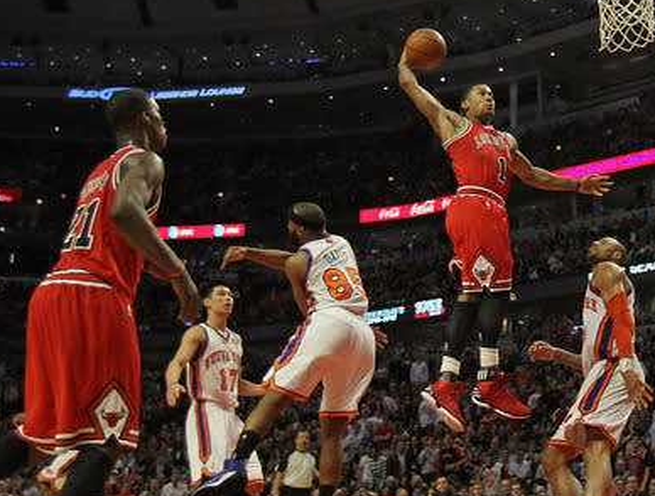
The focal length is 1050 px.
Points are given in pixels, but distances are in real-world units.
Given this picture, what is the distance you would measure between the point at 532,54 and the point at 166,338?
14.5m

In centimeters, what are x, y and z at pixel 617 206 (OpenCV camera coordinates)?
(919, -132, 3283)

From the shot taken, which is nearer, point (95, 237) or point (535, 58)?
point (95, 237)

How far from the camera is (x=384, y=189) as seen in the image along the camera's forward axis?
33996 millimetres

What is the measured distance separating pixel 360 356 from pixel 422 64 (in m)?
2.07

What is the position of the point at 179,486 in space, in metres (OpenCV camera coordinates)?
(-2.21, 3.59, 15.99)

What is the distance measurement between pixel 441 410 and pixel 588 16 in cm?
2541

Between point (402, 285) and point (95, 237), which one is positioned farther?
point (402, 285)

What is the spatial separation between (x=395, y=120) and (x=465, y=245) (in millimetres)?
30133

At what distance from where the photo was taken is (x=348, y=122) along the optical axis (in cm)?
3713

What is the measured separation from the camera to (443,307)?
28705 millimetres

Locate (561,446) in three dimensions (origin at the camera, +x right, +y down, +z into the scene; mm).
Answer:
(1353, 1150, 5993)

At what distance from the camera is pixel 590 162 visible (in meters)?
29.7

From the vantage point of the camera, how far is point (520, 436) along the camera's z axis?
1674 centimetres

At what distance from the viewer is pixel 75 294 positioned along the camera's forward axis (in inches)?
165

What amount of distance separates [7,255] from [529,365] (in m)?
21.8

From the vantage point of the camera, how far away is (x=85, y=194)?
4496 millimetres

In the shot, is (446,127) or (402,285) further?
(402,285)

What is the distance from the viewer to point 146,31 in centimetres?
3504

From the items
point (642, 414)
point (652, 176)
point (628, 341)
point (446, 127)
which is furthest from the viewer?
point (652, 176)

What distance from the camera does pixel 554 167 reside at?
29869 millimetres

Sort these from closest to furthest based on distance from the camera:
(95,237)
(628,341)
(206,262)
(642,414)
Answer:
1. (95,237)
2. (628,341)
3. (642,414)
4. (206,262)

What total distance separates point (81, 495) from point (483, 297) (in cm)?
350
